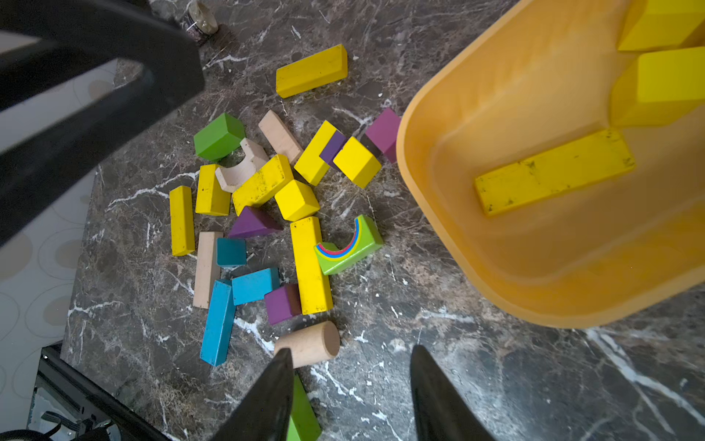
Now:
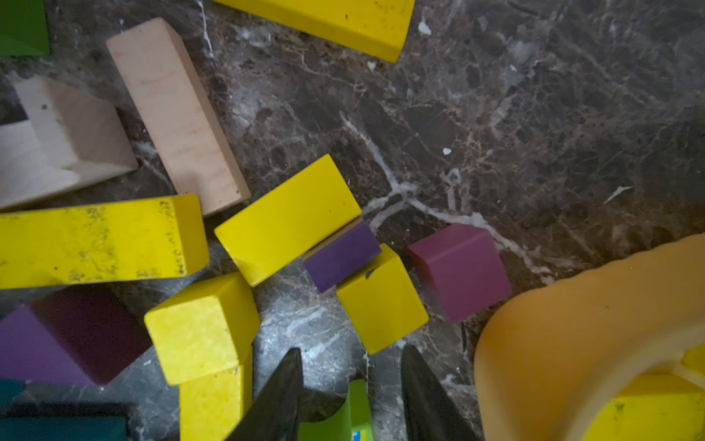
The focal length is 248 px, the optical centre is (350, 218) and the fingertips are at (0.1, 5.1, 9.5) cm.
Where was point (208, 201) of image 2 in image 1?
[290, 157]
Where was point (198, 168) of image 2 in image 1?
[285, 148]
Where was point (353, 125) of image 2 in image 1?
[338, 108]
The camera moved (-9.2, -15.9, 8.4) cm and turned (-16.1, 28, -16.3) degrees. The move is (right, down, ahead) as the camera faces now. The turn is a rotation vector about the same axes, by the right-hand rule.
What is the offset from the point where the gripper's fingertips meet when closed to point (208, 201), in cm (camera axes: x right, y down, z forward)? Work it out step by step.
In image 1: (290, 157)
Lens distortion: small
Corrected for the turn = (290, 157) rotated by (16.1, -28, 16.3) degrees = (152, -3)
Shift in y = -3 - 201 = -204 px
Pixels from centre = -3 - 218 = -221 px
Depth = (focal length * move down - pixels from centre * move ahead) / shift = (248 * (-15.9) - (-221) * 8.4) / (-204) = (-3943.2 - (-1856.4)) / (-204) = -2086.8 / (-204) = 10.2 cm
Right of the camera = (x - centre x) * depth / focal length = (208 - 350) * 10.2 / 248 = -5.8 cm
Down from the camera = (y - centre y) * depth / focal length = (201 - 218) * 10.2 / 248 = -0.7 cm
Offset = (right, down, depth) - fingertips = (-5.8, -0.7, 10.2) - (0.1, 5.1, 9.5) = (-5.9, -5.8, 0.7) cm
Would the fingertips close on that exact spot? no
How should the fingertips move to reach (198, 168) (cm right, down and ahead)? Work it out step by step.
In image 1: (285, 148)
Lens distortion: small
Corrected for the turn = (285, 148) rotated by (16.1, -28, 16.3) degrees = (145, -23)
Shift in y = -23 - 168 = -191 px
Pixels from centre = -23 - 218 = -241 px
Depth = (focal length * move down - pixels from centre * move ahead) / shift = (248 * (-15.9) - (-241) * 8.4) / (-191) = (-3943.2 - (-2024.4)) / (-191) = -1918.8 / (-191) = 10.0 cm
Right of the camera = (x - centre x) * depth / focal length = (198 - 350) * 10.0 / 248 = -6.1 cm
Down from the camera = (y - centre y) * depth / focal length = (168 - 218) * 10.0 / 248 = -2.0 cm
Offset = (right, down, depth) - fingertips = (-6.1, -2.0, 10.0) - (0.1, 5.1, 9.5) = (-6.2, -7.1, 0.5) cm
Would the fingertips close on that exact spot? no
